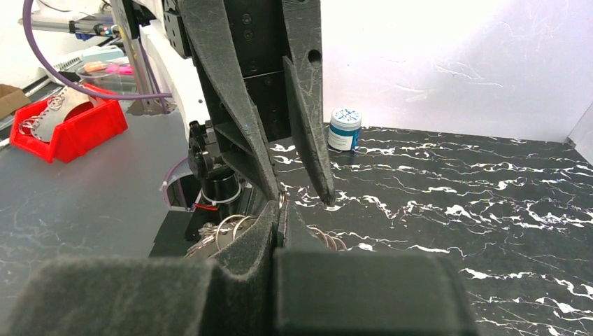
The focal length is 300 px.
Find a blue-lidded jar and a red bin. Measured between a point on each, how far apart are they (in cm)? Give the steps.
Blue-lidded jar: pixel (345, 128), depth ≈ 60.8 cm
Red bin: pixel (73, 133), depth ≈ 56.3 cm
Gap in the image plane ≈ 51.5 cm
Depth gap = 60.8 - 56.3 = 4.5 cm
Total distance = √(gap in the image plane² + depth gap²) = √(51.5² + 4.5²) = 51.7 cm
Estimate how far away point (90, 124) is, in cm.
58.8
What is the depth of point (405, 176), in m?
0.591
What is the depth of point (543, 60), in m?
0.639
